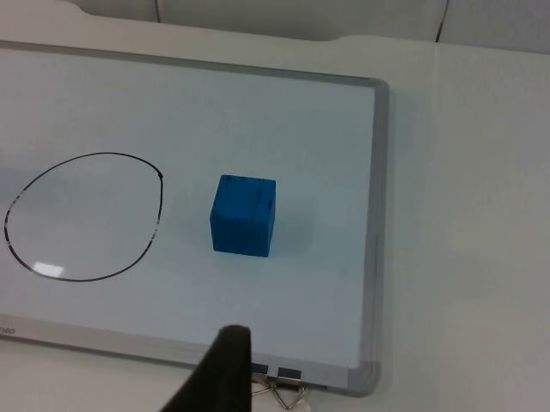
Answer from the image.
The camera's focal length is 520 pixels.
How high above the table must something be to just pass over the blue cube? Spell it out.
Six centimetres.
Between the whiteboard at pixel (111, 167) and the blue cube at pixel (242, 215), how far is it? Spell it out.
Nineteen centimetres.
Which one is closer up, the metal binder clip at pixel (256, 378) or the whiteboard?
The metal binder clip.
